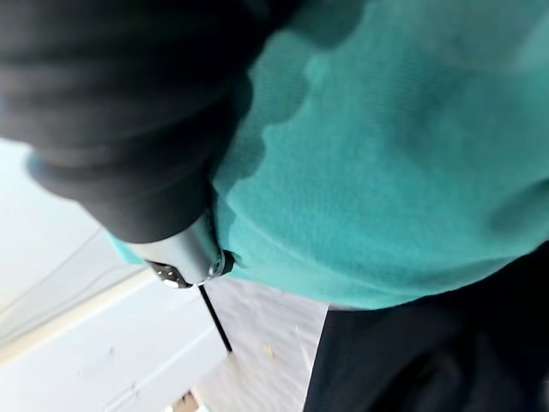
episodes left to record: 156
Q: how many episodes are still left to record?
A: 156 episodes
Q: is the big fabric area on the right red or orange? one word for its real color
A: Teal
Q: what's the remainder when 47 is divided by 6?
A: The remainder is 5.
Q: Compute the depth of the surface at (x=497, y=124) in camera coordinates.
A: roughly 7.8 cm
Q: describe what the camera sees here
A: A close, tilted view of teal fabric beside a black ribbed sleeve-like part with a silver metal end, with black material at lower right and a pale floor and white surfaces behind.
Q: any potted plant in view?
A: No, there's no potted plant in view.
